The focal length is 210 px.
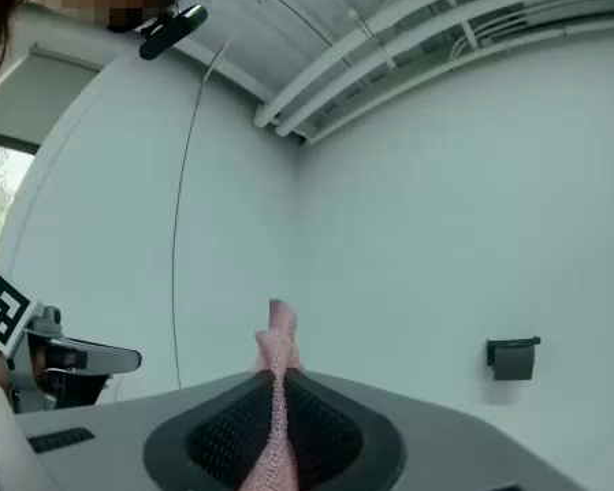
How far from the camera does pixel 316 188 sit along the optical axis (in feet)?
4.774

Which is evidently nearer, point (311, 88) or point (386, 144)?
point (386, 144)

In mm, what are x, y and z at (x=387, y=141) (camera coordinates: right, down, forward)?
(478, -610, 1148)

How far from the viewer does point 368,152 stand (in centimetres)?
122.4

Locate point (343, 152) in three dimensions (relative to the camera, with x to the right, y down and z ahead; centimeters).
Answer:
(25.6, -63.0, 136.9)

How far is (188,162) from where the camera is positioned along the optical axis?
3.193 ft

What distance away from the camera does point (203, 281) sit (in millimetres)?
914

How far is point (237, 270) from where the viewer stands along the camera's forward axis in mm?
1065

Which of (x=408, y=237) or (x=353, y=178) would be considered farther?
(x=353, y=178)

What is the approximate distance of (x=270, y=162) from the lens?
1.422 meters

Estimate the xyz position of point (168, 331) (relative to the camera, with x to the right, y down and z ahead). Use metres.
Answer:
(-0.600, 0.371, 0.737)

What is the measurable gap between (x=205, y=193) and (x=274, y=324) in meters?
1.086

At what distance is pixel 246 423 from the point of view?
6.7cm

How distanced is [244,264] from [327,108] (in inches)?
57.21

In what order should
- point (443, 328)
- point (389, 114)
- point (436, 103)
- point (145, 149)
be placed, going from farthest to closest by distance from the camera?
point (389, 114) > point (436, 103) > point (145, 149) > point (443, 328)

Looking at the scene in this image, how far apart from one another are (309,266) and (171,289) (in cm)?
81.0

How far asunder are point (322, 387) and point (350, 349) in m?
1.007

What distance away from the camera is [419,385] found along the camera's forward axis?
692 mm

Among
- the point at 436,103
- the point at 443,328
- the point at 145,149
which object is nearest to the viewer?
the point at 443,328

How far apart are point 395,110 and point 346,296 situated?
3.803 ft

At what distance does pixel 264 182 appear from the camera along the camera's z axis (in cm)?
134.4

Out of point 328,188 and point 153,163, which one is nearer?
point 153,163

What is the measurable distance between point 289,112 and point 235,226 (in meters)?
0.967
